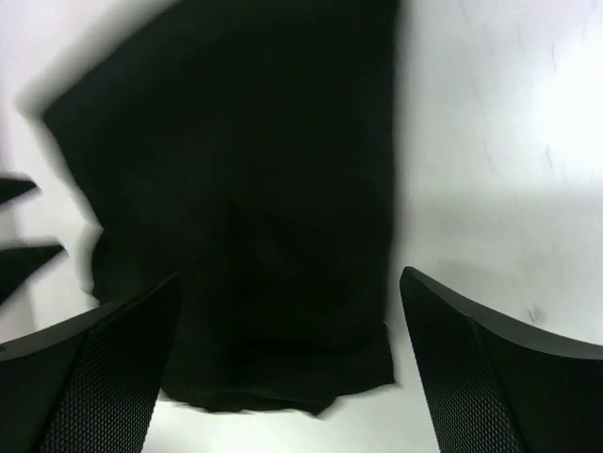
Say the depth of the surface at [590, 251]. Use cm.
17.6 centimeters

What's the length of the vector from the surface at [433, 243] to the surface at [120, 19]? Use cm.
38.5 centimeters

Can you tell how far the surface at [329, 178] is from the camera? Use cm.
23.8 centimeters

